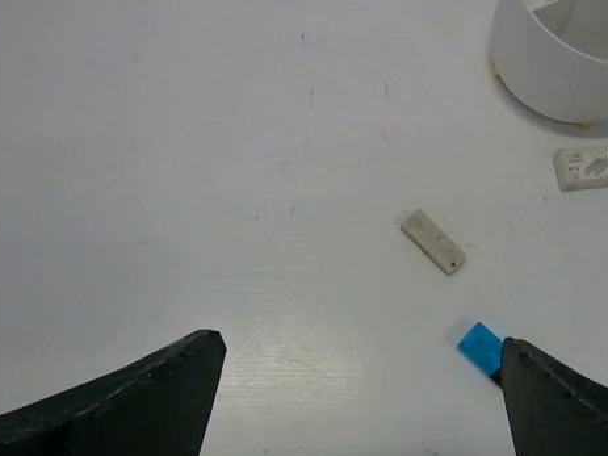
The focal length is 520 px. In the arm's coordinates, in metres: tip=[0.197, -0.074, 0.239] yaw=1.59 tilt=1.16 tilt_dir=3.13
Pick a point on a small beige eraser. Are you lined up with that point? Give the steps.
Small beige eraser: at (419, 228)
Spot straight below the gripper: (342, 399)
Gap right in the image ≈ 0.055 m
Gap up in the image ≈ 0.130 m
Image right, in the arm's axes = (cos(yaw), sin(yaw)) = (cos(1.59), sin(1.59)) = (-0.019, 1.000)
Image up, in the arm's axes = (-sin(yaw), cos(yaw)) = (-1.000, -0.019)
Move = gap right × image right + gap up × image up = 0.055 × (-0.019, 1.000) + 0.130 × (-1.000, -0.019) = (-0.131, 0.053) m
Goal = tip + move = (0.197, -0.074) + (-0.131, 0.053) = (0.066, -0.021) m
Length of the move = √((-0.131)² + 0.053²) = 0.141 m
Lined up (within 0.02 m)? 0.141 ≥ 0.02, so no
